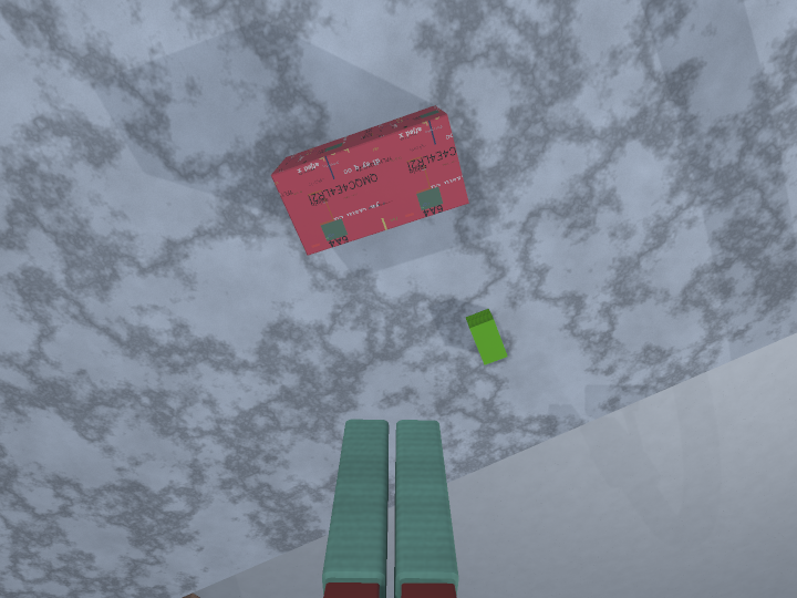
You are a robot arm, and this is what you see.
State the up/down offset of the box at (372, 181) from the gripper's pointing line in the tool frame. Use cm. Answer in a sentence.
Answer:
From the hand camera's perspective, the box at (372, 181) is offset from the gripper centerline by 1.7 centimetres up.
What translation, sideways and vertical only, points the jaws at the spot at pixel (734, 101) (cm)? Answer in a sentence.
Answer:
Aligning the claw with the spot at pixel (734, 101) in the end effector's frame takes 24.3 centimetres right and 5.9 centimetres up.
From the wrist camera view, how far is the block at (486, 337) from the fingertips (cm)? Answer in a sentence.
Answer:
The gap from the gripper tips to the block at (486, 337) is around 30.0 centimetres.
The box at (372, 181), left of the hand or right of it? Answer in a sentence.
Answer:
To line up with the box at (372, 181), the gripper must shift left.
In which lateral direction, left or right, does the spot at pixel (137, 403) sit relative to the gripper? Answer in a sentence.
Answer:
With respect to the fingers, the spot at pixel (137, 403) is located on the left.
